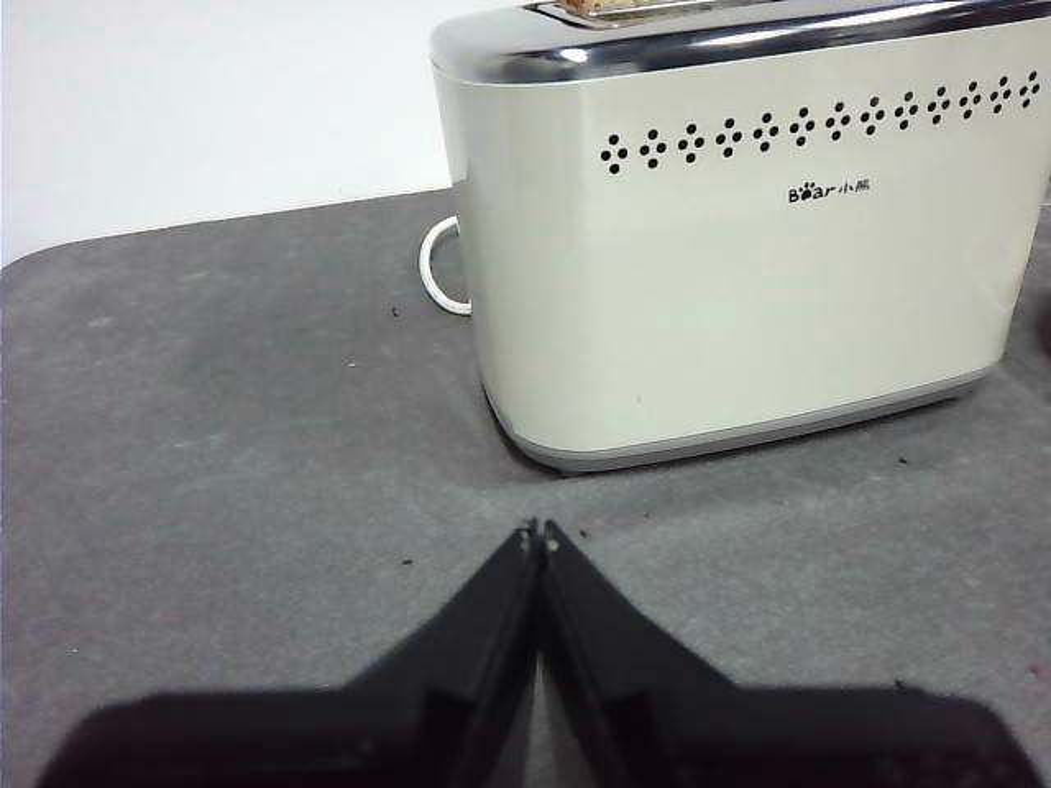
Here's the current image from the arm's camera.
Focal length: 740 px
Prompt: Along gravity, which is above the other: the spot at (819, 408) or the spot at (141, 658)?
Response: spot at (819, 408)

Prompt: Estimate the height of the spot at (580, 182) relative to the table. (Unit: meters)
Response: 0.142

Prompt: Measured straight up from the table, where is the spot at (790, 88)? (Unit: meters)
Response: 0.163

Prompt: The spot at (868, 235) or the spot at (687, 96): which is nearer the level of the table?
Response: spot at (868, 235)

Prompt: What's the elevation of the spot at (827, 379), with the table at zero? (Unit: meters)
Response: 0.040

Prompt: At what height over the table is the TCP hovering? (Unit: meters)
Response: 0.127

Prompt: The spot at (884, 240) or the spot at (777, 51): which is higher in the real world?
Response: spot at (777, 51)

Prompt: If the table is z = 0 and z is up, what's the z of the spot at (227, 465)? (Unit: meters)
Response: 0.000

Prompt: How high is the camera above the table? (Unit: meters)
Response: 0.220

